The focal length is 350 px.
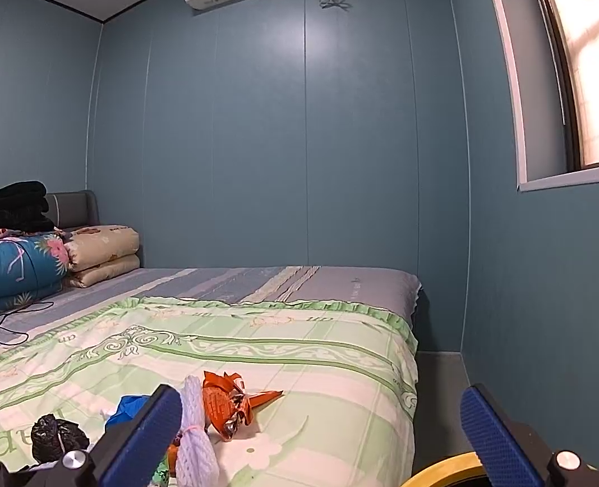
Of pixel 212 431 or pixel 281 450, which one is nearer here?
pixel 281 450

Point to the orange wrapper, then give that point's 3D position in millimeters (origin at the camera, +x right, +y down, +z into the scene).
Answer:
[226, 405], at (-96, 205, 400)

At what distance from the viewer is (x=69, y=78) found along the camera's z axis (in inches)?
82.85

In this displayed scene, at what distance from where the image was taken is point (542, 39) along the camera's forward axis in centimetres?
74.2

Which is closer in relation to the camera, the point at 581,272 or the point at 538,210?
the point at 581,272

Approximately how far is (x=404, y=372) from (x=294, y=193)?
1397 millimetres

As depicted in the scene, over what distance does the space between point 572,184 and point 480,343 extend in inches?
37.47

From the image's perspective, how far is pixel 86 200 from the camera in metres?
2.348

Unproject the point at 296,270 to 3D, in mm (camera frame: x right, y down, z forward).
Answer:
(-13, 141, 1795)

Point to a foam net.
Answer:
[196, 445]

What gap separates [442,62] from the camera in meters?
1.578

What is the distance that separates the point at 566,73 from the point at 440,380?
1.390 meters

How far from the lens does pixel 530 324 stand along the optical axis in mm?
709

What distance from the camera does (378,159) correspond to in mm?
1747

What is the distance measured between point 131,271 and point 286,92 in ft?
4.923

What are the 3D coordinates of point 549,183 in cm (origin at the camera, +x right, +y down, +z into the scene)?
(54.7, -15.2, 61.0)

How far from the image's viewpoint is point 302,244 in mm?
1922

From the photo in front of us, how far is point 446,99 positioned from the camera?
1.596m

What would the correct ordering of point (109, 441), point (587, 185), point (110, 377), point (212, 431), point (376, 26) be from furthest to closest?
point (376, 26) → point (110, 377) → point (587, 185) → point (212, 431) → point (109, 441)
